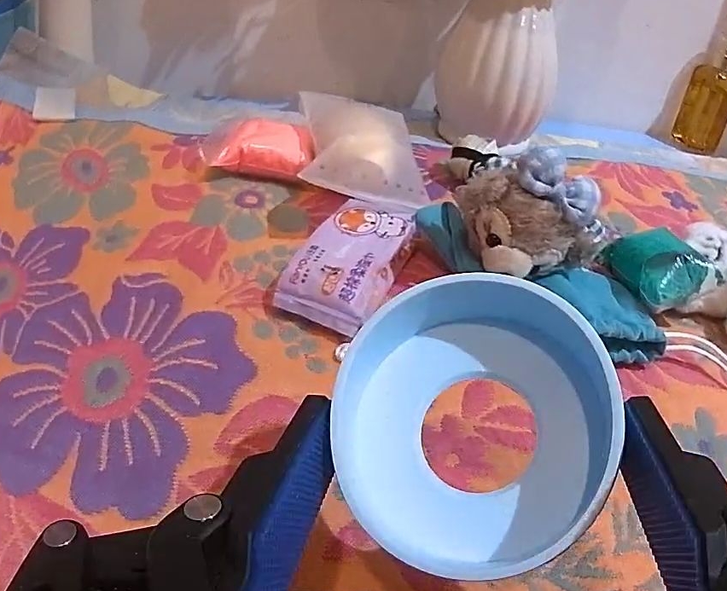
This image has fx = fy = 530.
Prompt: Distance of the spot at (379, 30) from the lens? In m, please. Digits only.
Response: 0.420

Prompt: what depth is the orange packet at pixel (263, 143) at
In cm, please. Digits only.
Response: 29.6

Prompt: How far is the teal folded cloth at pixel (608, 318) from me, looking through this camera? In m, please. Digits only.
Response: 0.212

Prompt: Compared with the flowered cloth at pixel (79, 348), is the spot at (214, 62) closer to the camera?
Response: No

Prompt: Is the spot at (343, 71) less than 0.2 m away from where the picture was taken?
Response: No

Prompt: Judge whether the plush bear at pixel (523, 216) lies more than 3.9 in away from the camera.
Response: Yes

